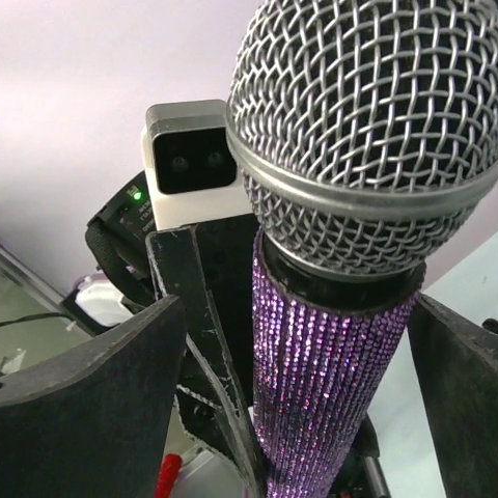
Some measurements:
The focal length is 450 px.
- Relative to the gripper, how far over to the left or right is the purple microphone?
- It's 11 mm right.
- If I'm looking through this camera, how far away is the purple microphone?
- About 63 mm.
